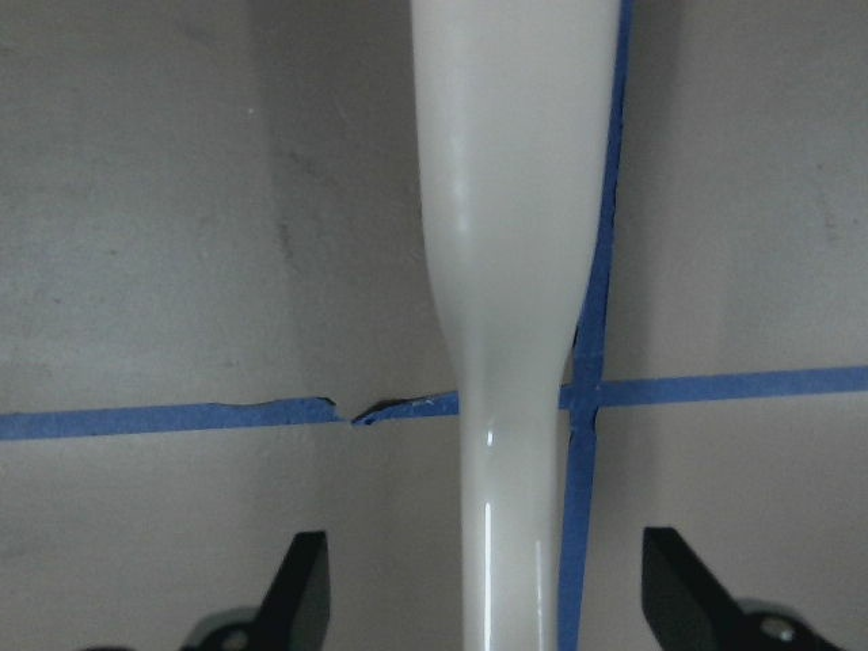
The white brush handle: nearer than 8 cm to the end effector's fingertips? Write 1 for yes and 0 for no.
0
